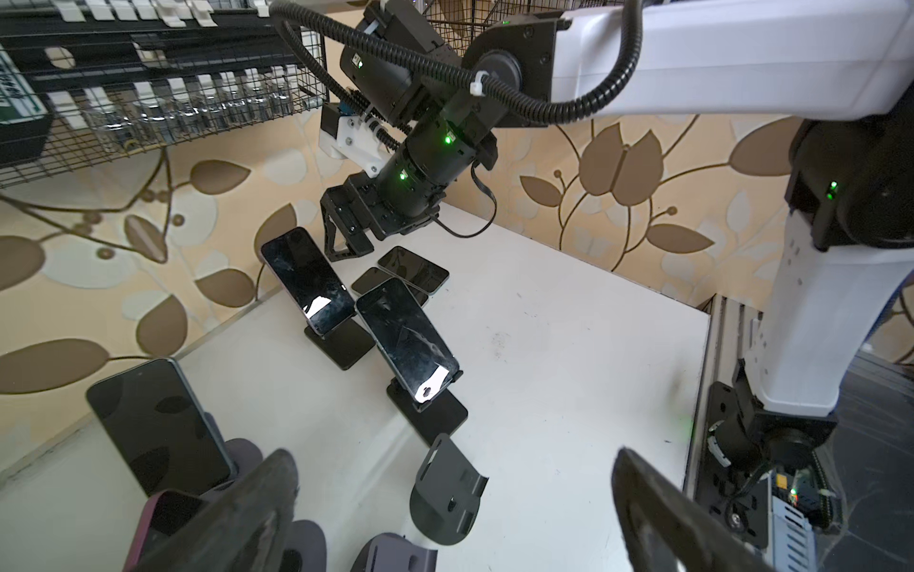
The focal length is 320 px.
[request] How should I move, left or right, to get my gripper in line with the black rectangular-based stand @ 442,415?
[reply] Left
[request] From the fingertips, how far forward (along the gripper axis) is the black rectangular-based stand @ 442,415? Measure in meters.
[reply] 0.269 meters
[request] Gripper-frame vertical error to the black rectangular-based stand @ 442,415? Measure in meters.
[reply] Down 0.274 meters
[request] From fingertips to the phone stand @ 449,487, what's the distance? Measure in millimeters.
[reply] 284 millimeters
